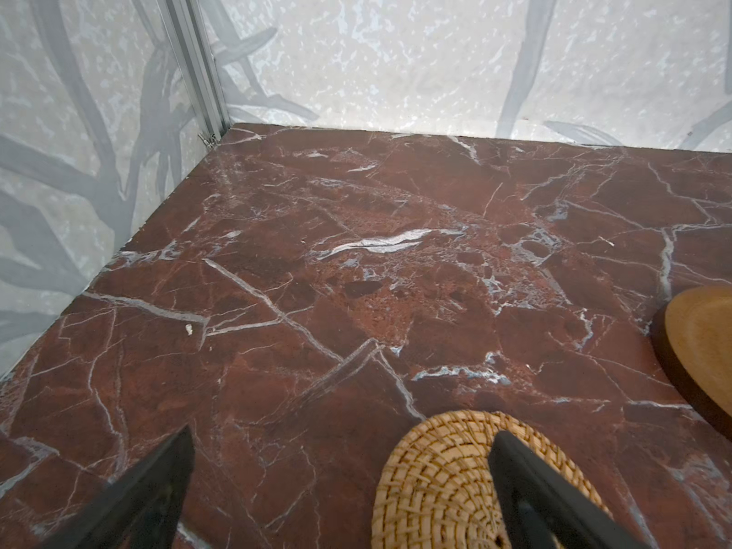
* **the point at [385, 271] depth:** 23.8cm
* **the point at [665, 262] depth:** 25.1cm
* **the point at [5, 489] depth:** 13.8cm
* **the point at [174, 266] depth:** 23.4cm
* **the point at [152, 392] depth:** 17.1cm
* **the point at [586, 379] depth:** 18.8cm
